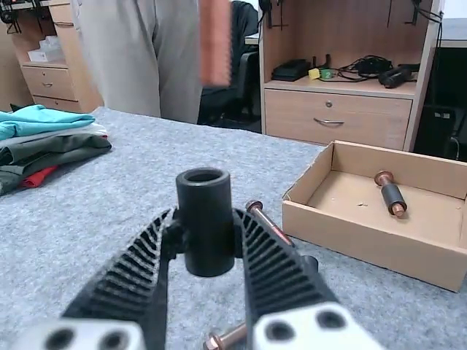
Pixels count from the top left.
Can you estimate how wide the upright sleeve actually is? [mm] 19
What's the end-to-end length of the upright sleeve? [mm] 41
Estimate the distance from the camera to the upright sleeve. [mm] 115
